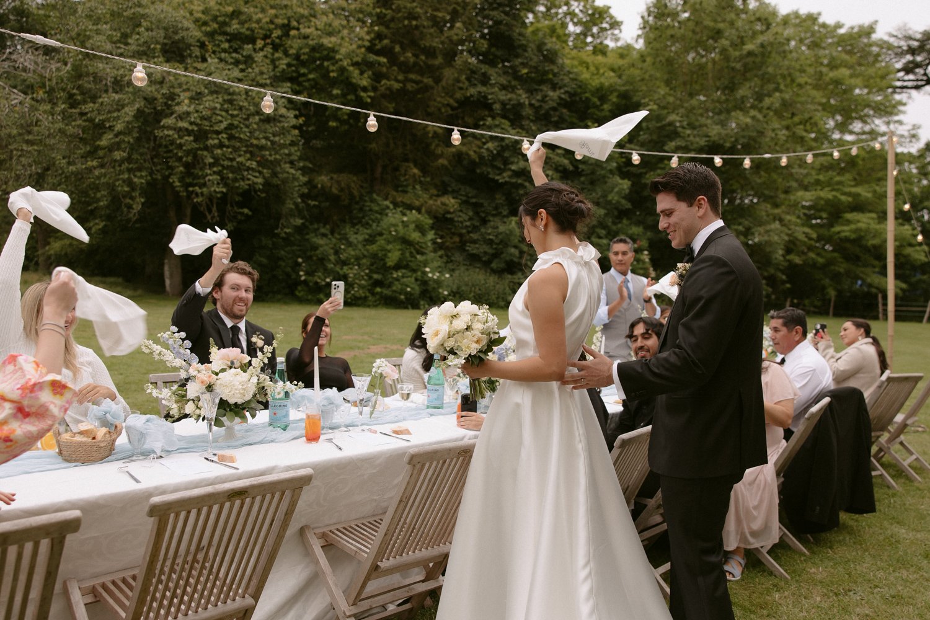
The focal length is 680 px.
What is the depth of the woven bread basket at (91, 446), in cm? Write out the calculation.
Edges: (53, 434), (122, 429)
Actual span ≈ 29.0 cm
Span in pixels = √((122 − 53)² + (434 − 429)²) = 69 px
Distance = focal length × actual span / span in pixels = 680 × 29.0 / 69 = 285.8 cm
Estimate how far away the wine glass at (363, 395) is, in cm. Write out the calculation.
Edges: (360, 375), (361, 416)
Actual span ≈ 23.1 cm
Span in pixels = √((361 − 360)² + (416 − 375)²) = 41 px
Distance = focal length × actual span / span in pixels = 680 × 23.1 / 41 = 383.1 cm
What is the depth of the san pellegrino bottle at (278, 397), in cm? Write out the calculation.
Edges: (280, 357), (280, 428)
Actual span ≈ 37.0 cm
Span in pixels = 428 − 357 = 71 px
Distance = focal length × actual span / span in pixels = 680 × 37.0 / 71 = 354.4 cm
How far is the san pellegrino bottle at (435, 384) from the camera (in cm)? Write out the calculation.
Edges: (435, 354), (435, 409)
Actual span ≈ 34.7 cm
Span in pixels = 409 − 354 = 55 px
Distance = focal length × actual span / span in pixels = 680 × 34.7 / 55 = 429.0 cm
